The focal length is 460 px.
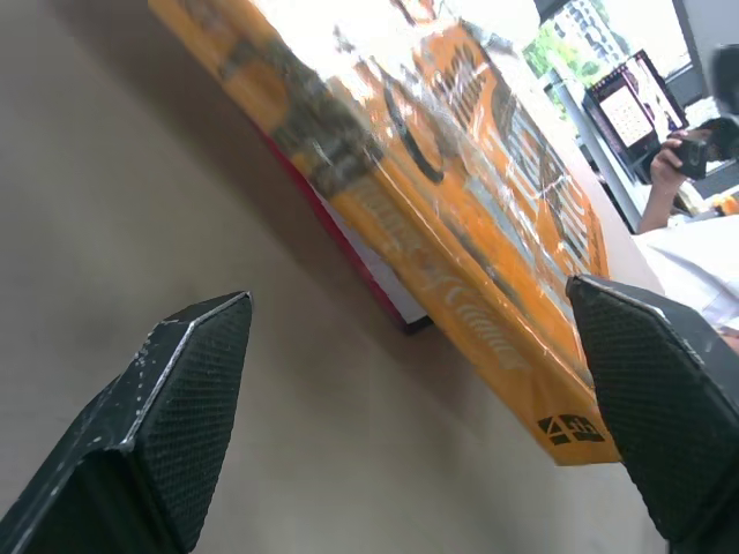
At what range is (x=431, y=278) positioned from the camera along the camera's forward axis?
0.13m

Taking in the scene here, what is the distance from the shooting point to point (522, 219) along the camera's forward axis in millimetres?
172

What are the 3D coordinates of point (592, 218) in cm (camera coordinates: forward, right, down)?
(24.9, 12.3, -3.3)

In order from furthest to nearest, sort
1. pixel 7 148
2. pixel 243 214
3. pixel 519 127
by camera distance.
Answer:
pixel 519 127 > pixel 243 214 > pixel 7 148

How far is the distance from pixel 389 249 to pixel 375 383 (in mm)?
53

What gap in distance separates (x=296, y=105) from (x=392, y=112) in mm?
31

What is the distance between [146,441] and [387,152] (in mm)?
87

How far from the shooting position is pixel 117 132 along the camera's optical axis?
4.86 inches

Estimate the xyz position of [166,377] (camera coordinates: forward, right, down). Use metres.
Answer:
(0.063, -0.028, 0.014)

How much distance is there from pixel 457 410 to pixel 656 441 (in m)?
0.11

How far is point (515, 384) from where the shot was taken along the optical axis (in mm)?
138

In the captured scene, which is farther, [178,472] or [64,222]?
[64,222]

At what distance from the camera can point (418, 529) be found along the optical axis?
13.9cm

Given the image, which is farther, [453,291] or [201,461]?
[453,291]

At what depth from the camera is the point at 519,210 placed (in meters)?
0.17

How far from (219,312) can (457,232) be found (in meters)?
0.07

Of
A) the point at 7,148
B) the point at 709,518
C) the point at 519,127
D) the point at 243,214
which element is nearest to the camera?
the point at 709,518

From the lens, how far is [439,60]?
0.18 m

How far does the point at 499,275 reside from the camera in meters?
0.14

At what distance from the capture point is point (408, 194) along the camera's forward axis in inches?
4.54

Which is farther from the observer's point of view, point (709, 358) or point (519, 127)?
point (519, 127)

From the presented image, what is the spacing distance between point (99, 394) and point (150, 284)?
5.3 cm

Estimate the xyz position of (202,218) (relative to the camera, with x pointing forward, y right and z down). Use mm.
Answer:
(131, -48, -17)
